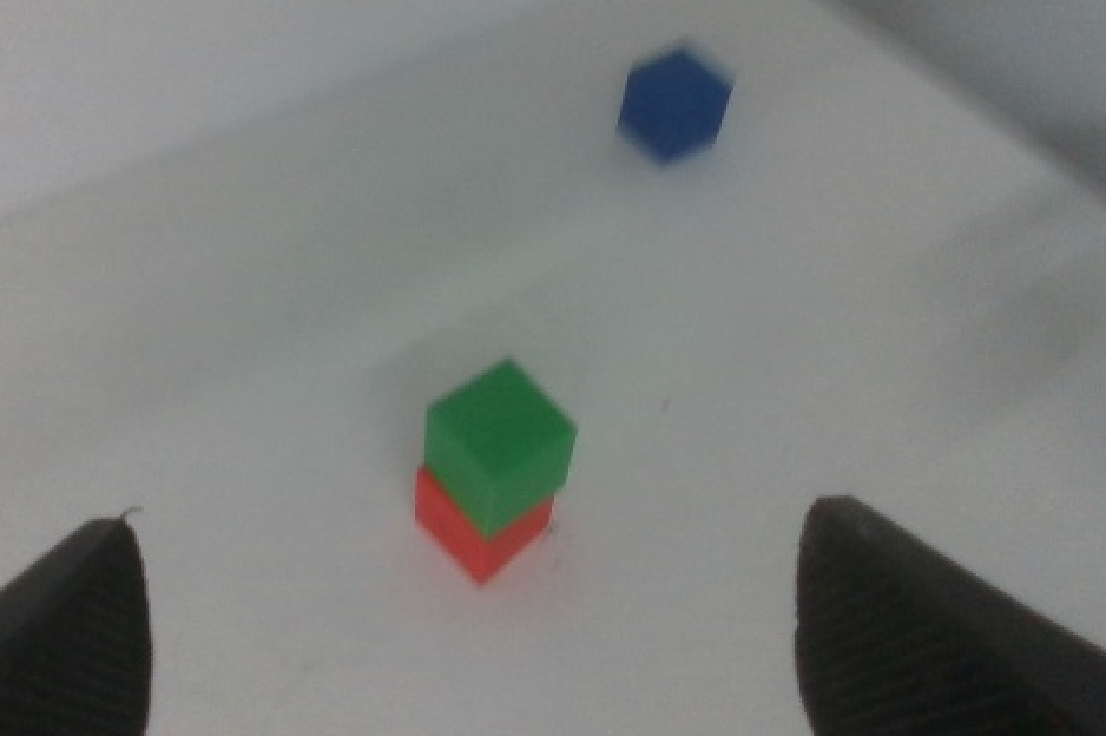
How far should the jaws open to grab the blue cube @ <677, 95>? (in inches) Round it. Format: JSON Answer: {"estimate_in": 3}
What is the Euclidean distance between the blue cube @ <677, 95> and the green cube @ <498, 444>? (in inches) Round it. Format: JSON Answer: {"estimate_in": 13}
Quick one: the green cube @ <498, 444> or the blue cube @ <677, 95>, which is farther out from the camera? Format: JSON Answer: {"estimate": "blue cube"}
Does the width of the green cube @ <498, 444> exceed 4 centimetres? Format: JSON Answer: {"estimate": true}
